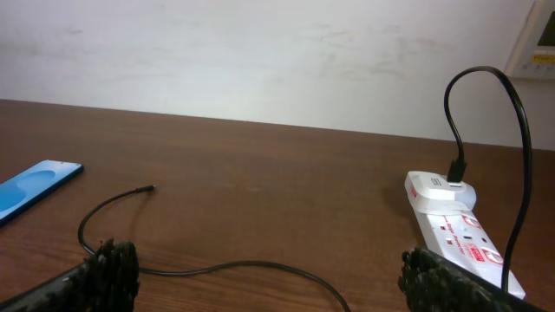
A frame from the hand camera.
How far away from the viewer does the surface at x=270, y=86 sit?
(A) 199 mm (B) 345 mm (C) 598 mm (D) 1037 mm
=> (C)
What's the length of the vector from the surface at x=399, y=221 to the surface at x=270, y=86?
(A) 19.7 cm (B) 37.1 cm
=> (B)
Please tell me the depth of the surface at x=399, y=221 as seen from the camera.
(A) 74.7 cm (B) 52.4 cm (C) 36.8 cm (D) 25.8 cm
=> (C)
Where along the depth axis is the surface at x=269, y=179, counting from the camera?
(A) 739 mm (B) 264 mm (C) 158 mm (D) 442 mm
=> (D)
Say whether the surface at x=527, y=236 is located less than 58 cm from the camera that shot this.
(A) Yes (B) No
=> (A)
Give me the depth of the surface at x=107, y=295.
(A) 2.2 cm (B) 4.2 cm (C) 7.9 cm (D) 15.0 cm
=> (C)
